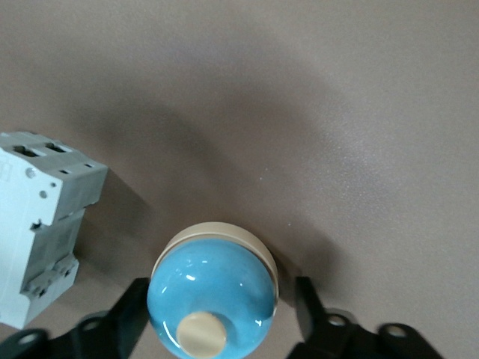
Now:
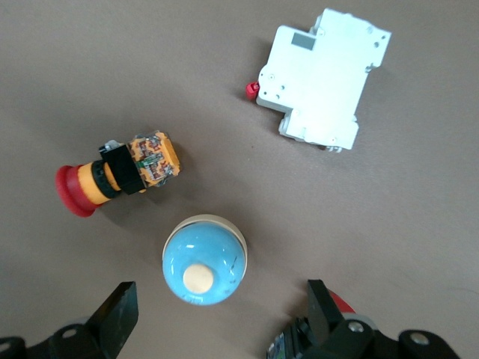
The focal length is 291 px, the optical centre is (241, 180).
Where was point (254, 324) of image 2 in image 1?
out of view
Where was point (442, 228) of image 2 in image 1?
out of view
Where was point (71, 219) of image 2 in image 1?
out of view
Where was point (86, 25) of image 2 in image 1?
out of view
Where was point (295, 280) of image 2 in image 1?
out of view
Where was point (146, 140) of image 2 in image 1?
out of view
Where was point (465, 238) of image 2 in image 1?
out of view
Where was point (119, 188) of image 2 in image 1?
out of view
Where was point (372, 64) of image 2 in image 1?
[39, 221]
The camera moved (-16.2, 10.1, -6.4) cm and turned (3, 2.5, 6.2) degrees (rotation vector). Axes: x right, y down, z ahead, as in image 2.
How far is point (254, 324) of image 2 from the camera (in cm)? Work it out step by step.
Same point in image 1: out of view, so can't triangulate
Estimated depth ≈ 23.7 cm
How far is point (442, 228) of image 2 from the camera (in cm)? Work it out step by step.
Same point in image 1: out of view, so can't triangulate
Estimated depth ≈ 22.4 cm
